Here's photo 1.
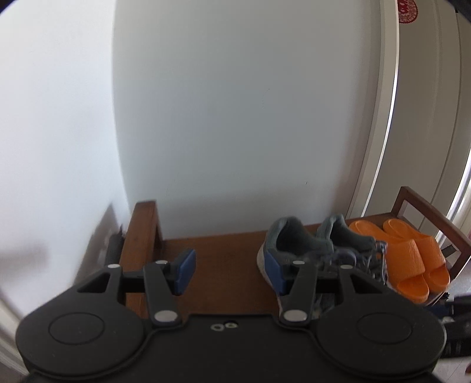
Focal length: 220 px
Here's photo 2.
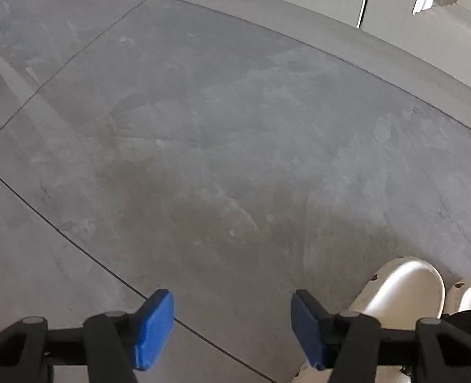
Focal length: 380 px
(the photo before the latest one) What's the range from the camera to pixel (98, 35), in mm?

210 mm

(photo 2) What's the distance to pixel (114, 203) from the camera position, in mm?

434 mm

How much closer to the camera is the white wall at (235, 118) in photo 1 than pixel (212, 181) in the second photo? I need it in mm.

61 mm

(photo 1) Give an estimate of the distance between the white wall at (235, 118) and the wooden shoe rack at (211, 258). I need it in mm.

253 mm

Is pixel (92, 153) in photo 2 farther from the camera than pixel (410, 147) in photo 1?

no

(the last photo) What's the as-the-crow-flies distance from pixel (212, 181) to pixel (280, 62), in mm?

221 mm

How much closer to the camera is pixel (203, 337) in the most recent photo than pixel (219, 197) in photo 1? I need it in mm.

101 mm

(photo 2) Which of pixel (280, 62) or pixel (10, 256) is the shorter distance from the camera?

pixel (10, 256)

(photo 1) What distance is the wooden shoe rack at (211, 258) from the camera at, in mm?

349 mm

